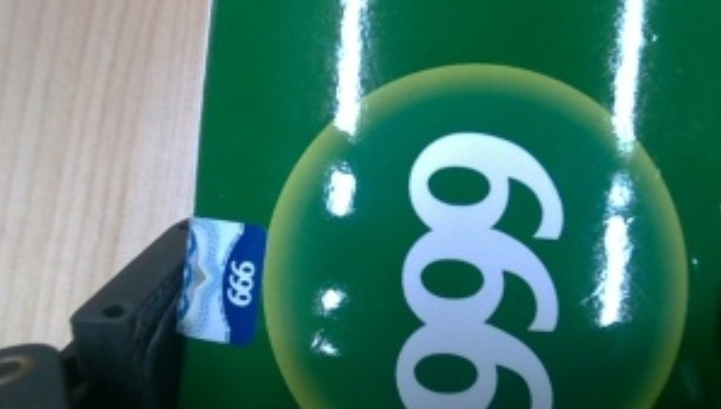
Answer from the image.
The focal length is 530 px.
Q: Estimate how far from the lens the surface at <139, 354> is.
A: approx. 6.6 centimetres
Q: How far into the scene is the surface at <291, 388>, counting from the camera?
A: approx. 7.1 centimetres
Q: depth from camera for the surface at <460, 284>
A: approx. 7.0 centimetres
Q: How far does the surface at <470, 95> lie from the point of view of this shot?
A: approx. 7.1 centimetres
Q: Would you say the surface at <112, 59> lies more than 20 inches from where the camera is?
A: no
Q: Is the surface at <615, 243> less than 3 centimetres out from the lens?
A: no
